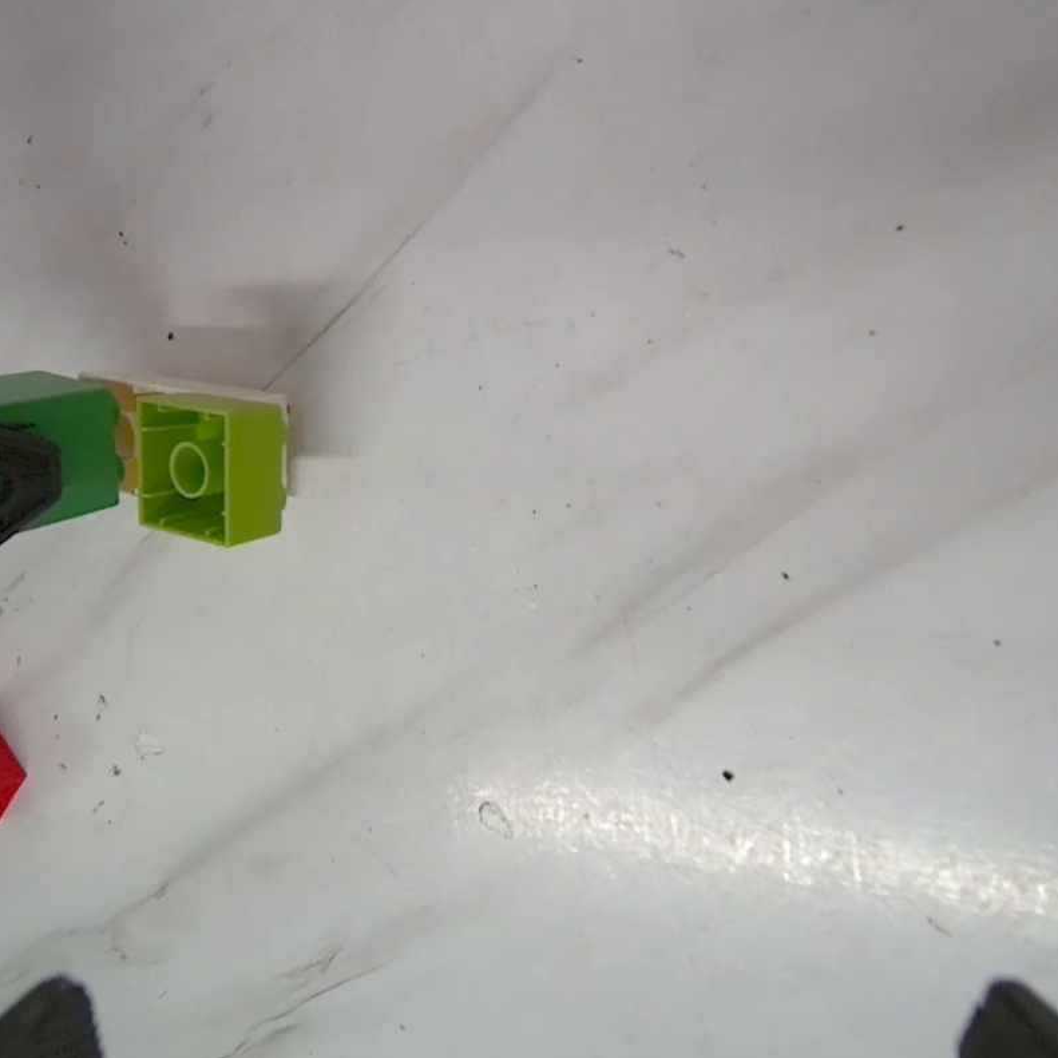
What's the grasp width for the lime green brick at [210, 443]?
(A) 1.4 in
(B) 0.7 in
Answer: (A) 1.4 in
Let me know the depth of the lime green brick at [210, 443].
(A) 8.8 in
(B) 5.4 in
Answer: (A) 8.8 in
